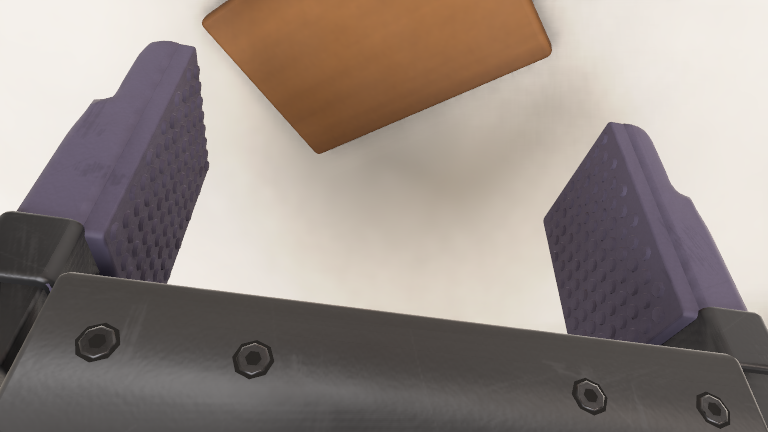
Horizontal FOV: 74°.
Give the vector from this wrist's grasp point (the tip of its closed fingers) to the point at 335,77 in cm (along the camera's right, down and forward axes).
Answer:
(-1.9, -2.7, 3.5)

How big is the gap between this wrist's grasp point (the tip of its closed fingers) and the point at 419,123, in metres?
0.053

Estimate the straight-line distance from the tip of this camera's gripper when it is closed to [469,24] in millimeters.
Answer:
44

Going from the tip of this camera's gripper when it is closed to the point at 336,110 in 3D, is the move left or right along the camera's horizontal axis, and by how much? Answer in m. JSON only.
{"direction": "left", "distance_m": 0.019}

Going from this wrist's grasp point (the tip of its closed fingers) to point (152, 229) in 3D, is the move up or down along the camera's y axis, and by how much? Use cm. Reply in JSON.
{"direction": "down", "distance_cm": 2.0}

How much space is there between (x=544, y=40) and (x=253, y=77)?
3.63 inches

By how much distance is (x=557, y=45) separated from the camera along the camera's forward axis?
151 mm

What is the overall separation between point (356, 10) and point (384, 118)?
0.038 m

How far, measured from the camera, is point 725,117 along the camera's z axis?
0.159 metres

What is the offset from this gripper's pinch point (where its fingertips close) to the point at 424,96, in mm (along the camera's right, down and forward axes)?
(10, -20, 35)

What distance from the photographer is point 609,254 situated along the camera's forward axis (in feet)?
0.371

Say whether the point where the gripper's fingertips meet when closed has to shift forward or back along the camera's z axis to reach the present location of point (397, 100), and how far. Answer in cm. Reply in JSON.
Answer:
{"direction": "forward", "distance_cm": 3.7}

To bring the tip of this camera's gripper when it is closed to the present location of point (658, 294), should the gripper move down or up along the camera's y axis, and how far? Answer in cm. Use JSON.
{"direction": "down", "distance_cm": 3.2}

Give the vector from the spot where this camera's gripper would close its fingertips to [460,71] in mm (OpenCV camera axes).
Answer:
(20, -26, 26)

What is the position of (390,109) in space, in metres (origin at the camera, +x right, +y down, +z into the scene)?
(0.002, -0.035, 0.171)

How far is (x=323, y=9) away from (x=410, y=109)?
0.042 m

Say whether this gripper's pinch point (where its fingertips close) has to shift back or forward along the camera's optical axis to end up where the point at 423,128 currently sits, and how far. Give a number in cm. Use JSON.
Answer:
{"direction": "forward", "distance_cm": 5.2}

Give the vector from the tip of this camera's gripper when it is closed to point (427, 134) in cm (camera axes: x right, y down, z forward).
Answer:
(1.2, -1.1, 5.3)

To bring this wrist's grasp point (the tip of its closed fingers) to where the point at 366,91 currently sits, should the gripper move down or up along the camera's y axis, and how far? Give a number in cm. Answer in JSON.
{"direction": "up", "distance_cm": 2.3}

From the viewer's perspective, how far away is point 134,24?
0.557ft
